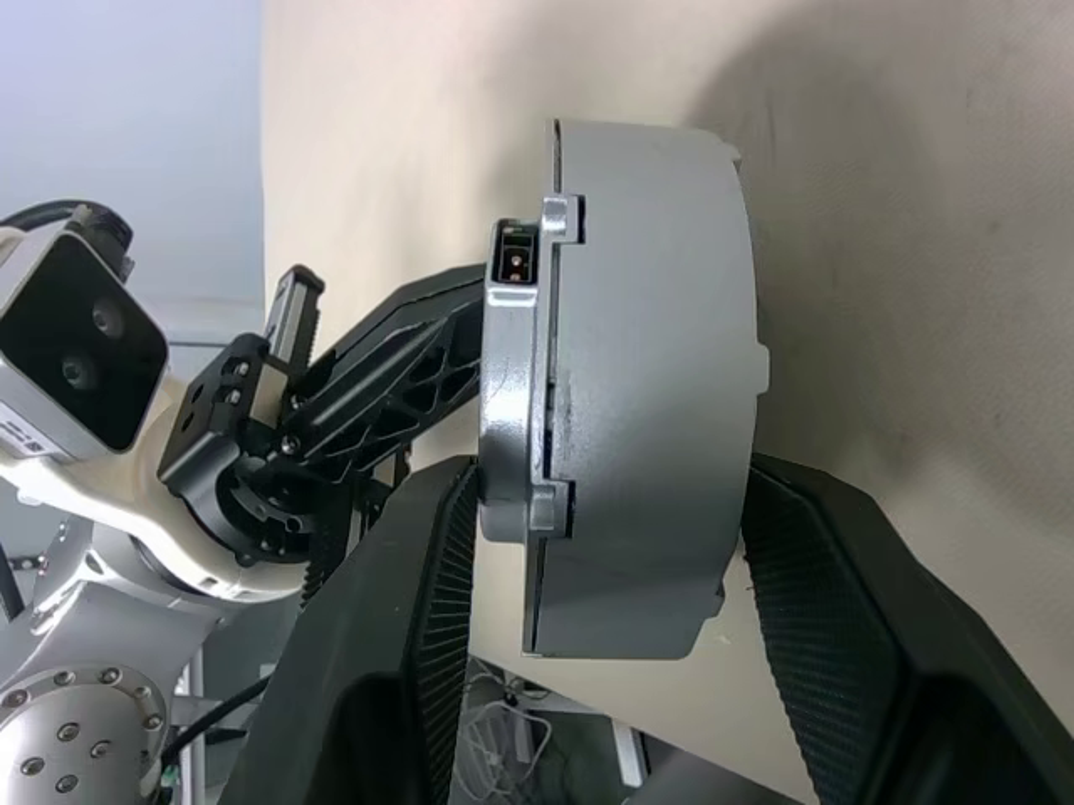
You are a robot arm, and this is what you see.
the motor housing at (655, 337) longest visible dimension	0.080 m.
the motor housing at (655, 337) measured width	0.036 m.
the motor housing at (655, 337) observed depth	0.080 m.
